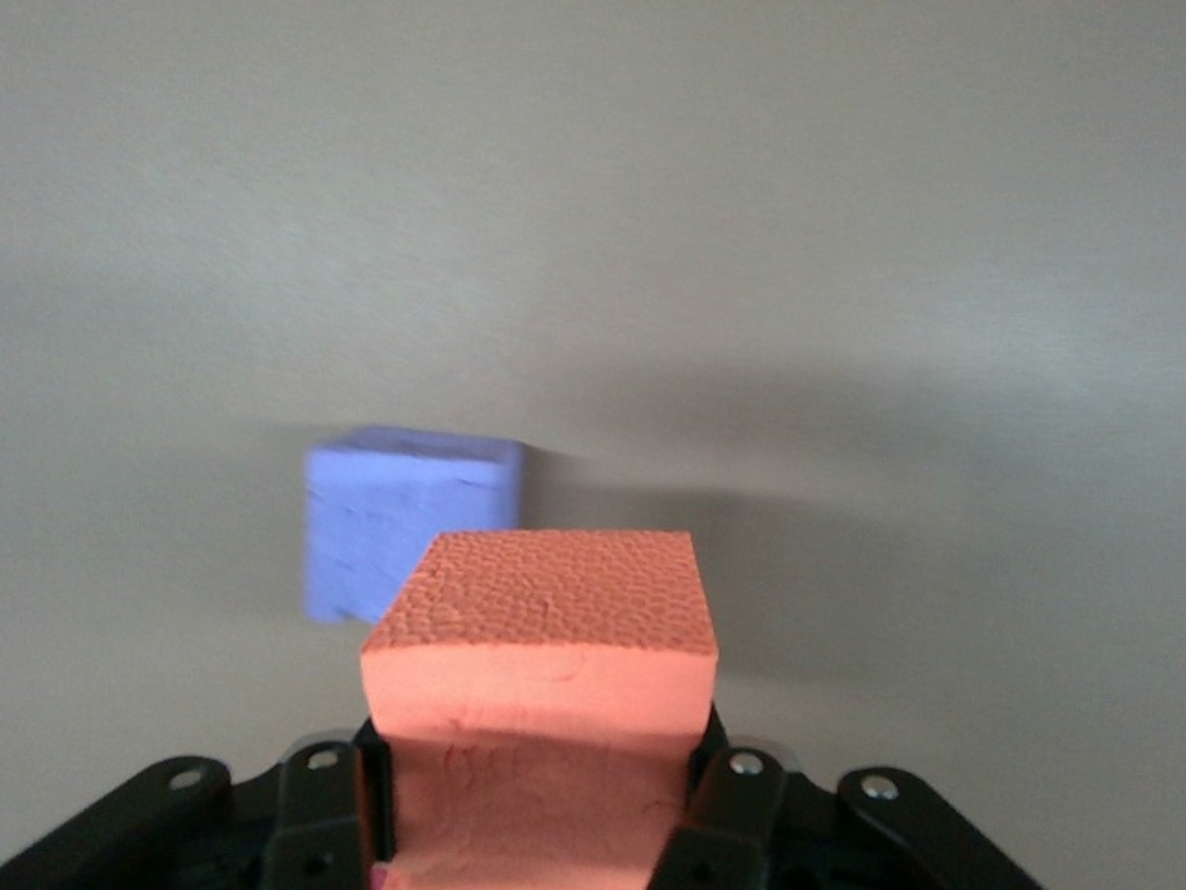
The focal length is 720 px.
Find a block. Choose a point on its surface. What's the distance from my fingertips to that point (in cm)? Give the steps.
Where the fingertips would meet: at (553, 724), depth ≈ 16.4 cm
Block: at (542, 662), depth ≈ 11.6 cm
Ahead = object depth − fingertip depth = 11.6 − 16.4 = -4.8 cm
Right of the fingertips ≈ 0.1 cm
Down from the fingertips ≈ -2.8 cm
Distance = √(ahead² + right² + down²) = √((-4.8)² + 0.1² + (-2.8)²) = 5.6 cm
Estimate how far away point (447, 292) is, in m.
0.28
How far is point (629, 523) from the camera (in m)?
0.29
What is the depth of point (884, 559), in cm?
29.1
